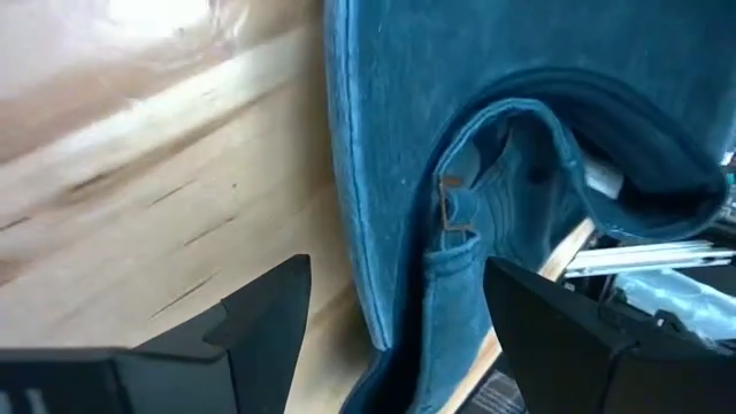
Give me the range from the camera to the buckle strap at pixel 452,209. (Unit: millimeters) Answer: roughly 124 millimeters
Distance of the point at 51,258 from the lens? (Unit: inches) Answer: roughly 2.8 inches
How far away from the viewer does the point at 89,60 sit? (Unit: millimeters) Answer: roughly 64 millimeters
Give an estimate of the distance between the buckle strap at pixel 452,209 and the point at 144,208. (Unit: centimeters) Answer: roughly 8.8 centimeters
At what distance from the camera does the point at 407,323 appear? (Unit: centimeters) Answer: roughly 12.7 centimeters
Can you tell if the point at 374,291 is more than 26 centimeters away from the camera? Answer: no
